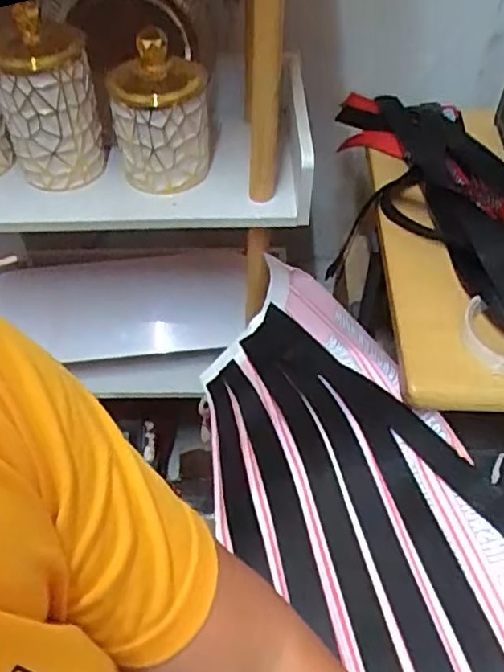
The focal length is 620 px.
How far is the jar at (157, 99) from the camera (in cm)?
70.7
